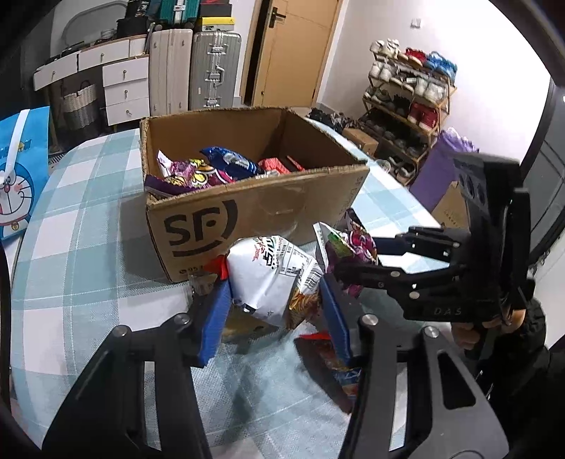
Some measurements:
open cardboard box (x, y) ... [268, 208]
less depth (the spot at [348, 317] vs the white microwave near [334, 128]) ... white microwave not visible
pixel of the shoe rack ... [406, 106]
